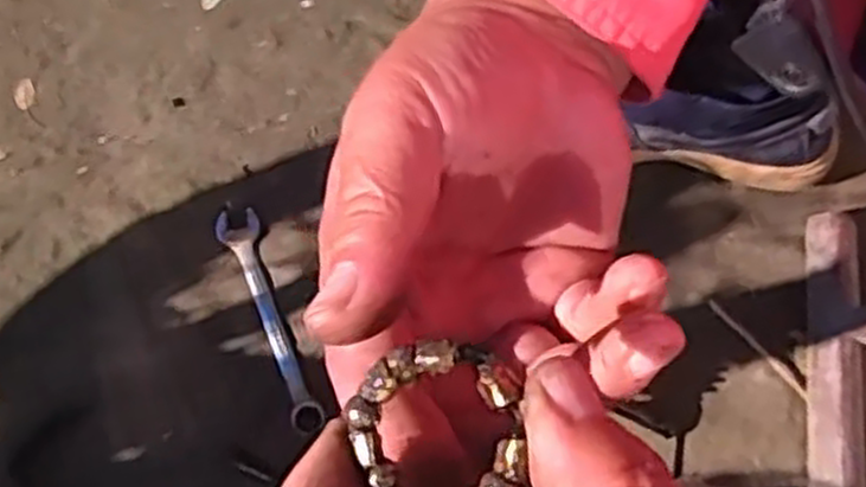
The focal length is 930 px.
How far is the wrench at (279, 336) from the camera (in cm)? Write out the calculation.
Edge pixels: (229, 205), (321, 429)
Physical size parallel to the image plane ≈ 19.0 cm
Apparent size = √((321 - 229)² + (429 - 205)²) = 242 px
Distance = focal length × physical size / apparent size = 930 × 19.0 / 242 = 73.0 cm
